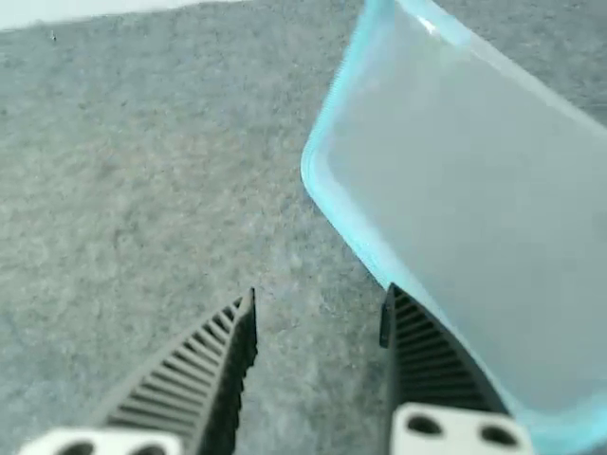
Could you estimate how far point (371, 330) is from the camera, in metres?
about 0.221 metres
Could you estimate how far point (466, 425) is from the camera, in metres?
about 0.073 metres
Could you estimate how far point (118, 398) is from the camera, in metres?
about 0.082 metres
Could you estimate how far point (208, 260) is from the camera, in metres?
about 0.249 metres
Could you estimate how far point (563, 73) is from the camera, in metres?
about 0.280 metres
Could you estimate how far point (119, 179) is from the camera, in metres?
about 0.284 metres
